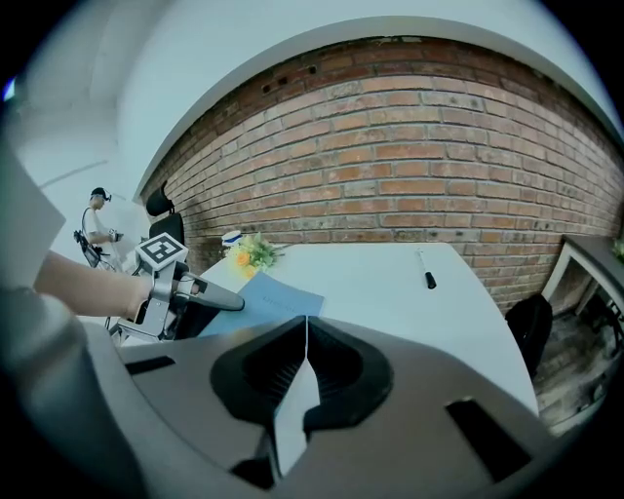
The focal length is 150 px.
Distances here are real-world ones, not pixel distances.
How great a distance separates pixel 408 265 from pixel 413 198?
10.50 inches

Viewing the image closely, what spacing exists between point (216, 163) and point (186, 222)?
685 millimetres

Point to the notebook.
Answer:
(284, 295)

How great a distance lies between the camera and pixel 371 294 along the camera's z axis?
0.27 meters

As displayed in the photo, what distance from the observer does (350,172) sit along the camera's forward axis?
1.554ft

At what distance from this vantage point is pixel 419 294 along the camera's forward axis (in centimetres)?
23.8

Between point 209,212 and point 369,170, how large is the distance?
940 mm

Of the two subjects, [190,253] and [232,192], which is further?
[190,253]

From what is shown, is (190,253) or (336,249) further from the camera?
(190,253)

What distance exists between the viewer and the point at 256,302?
0.818 feet

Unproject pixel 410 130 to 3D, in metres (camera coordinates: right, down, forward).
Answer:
(0.318, -0.366, 0.339)

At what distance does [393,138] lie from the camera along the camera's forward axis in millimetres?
374

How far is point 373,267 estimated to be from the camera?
34.5 cm

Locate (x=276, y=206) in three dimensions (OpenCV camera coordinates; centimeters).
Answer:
(-15.1, -17.8, 64.1)

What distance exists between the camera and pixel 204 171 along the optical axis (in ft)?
2.29

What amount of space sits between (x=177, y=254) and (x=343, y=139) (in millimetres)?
548

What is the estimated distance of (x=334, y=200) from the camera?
540 millimetres

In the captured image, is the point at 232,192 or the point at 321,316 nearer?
the point at 321,316
